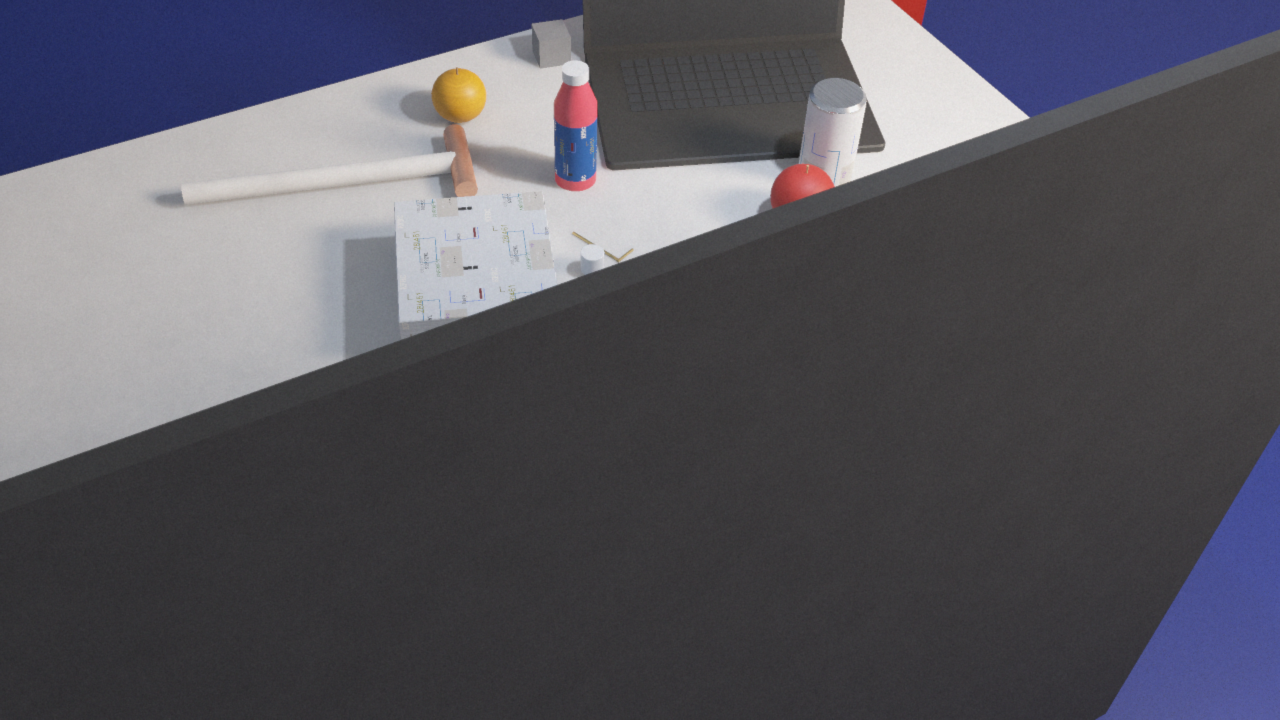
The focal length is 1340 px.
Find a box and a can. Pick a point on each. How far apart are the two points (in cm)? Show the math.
Box: pixel (468, 256), depth: about 142.7 cm
Can: pixel (833, 127), depth: about 153.8 cm
Gap across the image: about 43.5 cm
Depth gap = 153.8 - 142.7 = 11.1 cm
Total distance = sqrt(gap across the image^2 + depth gap^2) = sqrt(43.5^2 + 11.1^2) = 44.9 cm
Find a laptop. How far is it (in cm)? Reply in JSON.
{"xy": [712, 78], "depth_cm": 173.7}
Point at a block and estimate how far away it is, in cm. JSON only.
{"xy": [551, 43], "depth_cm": 173.8}
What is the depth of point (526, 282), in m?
1.403
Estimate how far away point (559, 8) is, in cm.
330.6
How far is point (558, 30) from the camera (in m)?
1.749
